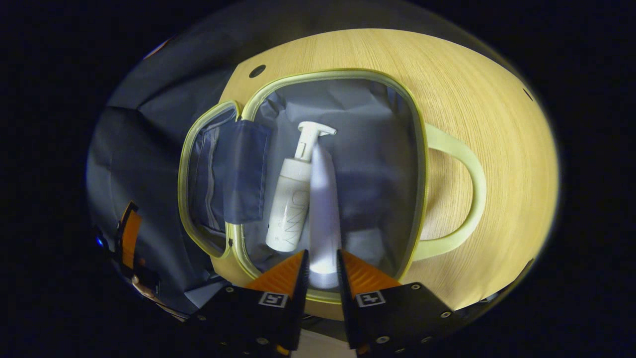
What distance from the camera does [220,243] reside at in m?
0.235

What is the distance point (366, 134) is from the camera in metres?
0.192

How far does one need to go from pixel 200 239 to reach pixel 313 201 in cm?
25.8

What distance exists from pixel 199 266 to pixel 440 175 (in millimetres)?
885

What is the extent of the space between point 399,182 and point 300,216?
0.420 ft

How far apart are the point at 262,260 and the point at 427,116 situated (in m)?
0.338

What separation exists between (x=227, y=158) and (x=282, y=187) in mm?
91

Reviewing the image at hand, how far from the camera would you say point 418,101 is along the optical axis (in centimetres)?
17.2

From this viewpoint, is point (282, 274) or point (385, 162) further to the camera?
point (385, 162)

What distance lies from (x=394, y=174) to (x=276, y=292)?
17.9 cm

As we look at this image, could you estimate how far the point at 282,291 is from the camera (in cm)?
7.3

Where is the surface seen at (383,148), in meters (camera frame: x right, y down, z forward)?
(0.081, -0.050, 0.184)

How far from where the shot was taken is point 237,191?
0.184 metres

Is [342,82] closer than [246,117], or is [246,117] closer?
[342,82]

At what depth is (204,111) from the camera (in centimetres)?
46.9

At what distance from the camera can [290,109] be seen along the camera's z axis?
0.225 meters

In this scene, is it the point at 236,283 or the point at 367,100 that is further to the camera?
the point at 236,283

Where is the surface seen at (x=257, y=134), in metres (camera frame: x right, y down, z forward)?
(-0.088, -0.078, 0.205)

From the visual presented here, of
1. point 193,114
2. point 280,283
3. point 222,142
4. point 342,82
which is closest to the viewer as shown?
point 280,283

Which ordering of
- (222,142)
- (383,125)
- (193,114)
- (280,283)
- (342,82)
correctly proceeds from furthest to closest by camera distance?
(193,114) → (222,142) → (383,125) → (342,82) → (280,283)

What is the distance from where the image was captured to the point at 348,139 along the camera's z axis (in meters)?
0.202

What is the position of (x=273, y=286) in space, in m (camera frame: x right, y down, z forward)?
(-0.029, 0.074, 0.078)

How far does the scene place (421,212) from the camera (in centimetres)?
11.1
